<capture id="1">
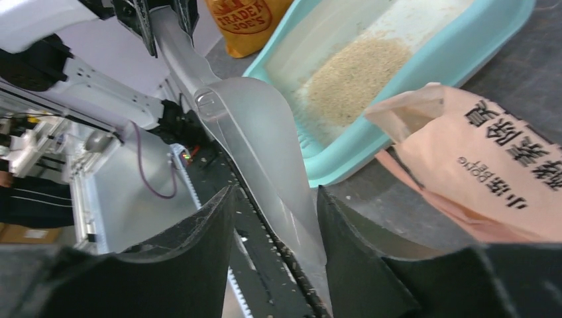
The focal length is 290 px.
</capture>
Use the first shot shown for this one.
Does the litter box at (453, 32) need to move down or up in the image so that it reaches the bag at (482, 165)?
Down
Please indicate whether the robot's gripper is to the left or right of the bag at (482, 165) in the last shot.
Left
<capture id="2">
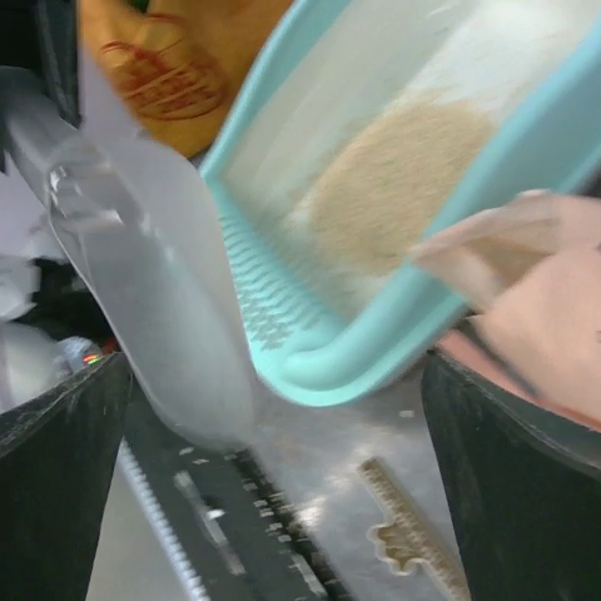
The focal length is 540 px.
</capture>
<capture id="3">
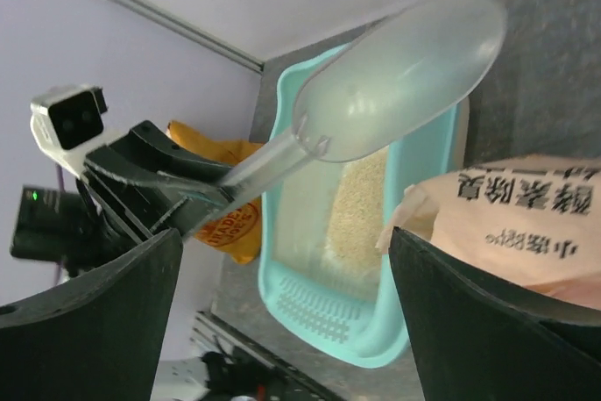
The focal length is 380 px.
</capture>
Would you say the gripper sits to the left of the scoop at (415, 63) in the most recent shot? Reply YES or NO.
YES
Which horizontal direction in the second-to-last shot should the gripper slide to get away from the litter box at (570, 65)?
Left
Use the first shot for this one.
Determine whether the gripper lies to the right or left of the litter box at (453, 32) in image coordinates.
Left
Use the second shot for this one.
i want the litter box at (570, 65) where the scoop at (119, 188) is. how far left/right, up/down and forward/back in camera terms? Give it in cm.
Left 24.3 centimeters; down 12.3 centimeters; back 19.1 centimeters
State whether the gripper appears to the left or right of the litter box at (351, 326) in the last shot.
Left
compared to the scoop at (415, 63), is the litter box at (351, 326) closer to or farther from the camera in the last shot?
Farther
